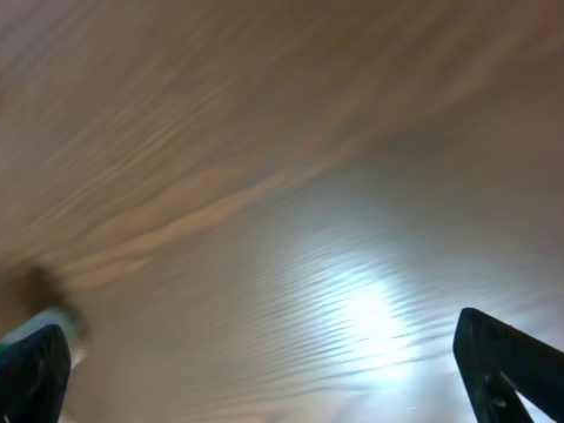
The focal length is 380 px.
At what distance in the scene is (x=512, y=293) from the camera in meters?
0.27

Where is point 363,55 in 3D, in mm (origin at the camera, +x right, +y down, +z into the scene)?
(52, -100, 247)

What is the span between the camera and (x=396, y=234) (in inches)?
10.83

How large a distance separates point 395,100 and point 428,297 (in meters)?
0.14

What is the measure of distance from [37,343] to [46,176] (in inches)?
12.66

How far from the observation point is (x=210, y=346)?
348 millimetres

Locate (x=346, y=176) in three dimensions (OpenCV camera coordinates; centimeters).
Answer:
(4.4, -2.4, 27.2)

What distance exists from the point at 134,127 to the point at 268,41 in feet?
0.42

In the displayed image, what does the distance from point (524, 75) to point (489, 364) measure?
0.21 metres

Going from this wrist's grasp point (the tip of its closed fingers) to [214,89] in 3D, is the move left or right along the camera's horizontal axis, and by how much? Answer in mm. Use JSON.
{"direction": "left", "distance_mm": 43}

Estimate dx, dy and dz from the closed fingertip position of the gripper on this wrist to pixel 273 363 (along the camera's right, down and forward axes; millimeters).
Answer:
(-1, 99, 241)

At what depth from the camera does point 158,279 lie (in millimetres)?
343

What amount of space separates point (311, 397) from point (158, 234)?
0.20 meters

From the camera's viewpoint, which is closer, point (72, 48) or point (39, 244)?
point (72, 48)

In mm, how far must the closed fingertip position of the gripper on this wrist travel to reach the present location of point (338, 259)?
203

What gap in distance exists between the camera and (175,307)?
0.35 m

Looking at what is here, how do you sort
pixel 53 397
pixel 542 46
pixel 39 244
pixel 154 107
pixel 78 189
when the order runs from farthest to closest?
pixel 39 244, pixel 78 189, pixel 154 107, pixel 542 46, pixel 53 397

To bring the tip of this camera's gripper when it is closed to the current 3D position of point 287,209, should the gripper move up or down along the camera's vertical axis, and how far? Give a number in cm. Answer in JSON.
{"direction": "up", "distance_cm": 3.6}

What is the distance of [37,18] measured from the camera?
297mm

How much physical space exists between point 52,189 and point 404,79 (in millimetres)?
318

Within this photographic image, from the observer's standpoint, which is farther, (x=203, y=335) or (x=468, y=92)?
(x=203, y=335)

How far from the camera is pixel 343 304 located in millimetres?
302

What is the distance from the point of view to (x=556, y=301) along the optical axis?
0.26 meters

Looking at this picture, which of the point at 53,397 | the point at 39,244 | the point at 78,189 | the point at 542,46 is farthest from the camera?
the point at 39,244

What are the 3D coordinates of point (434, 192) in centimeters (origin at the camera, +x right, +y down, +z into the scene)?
(10.0, -1.3, 26.1)

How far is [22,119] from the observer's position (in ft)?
1.08

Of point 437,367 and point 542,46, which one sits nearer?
point 542,46
